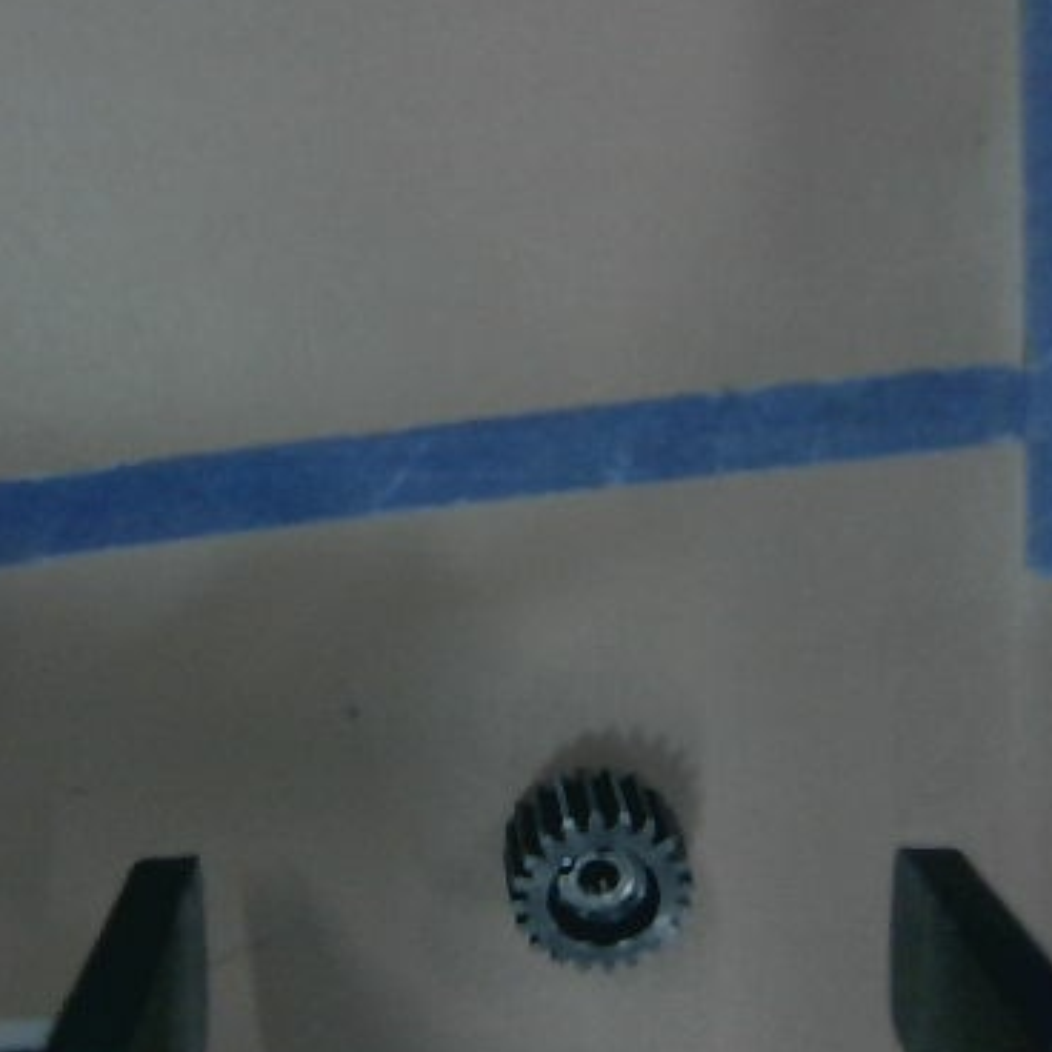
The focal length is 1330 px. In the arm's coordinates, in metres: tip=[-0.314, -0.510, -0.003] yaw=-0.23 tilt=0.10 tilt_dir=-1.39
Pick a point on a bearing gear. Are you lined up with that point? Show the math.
Bearing gear: pixel (598, 879)
Where the gripper would land: (541, 894)
Error right in the picture ≈ 0.007 m
Error up in the picture ≈ 0.001 m
Picture right, in the arm's axes = (cos(yaw), sin(yaw)) = (cos(-0.23), sin(-0.23)) = (0.974, -0.228)
Picture up, in the arm's axes = (-sin(yaw), cos(yaw)) = (0.228, 0.974)
Move = error right × picture right + error up × picture up = 0.007 × (0.974, -0.228) + 0.001 × (0.228, 0.974) = (0.007, -0.001) m
New position = tip + move = (-0.314, -0.510) + (0.007, -0.001) = (-0.307, -0.511) m
Length of the move = √(0.007² + (-0.001)²) = 0.007 m
Lined up (within 0.02 m)? 0.007 < 0.02, so yes
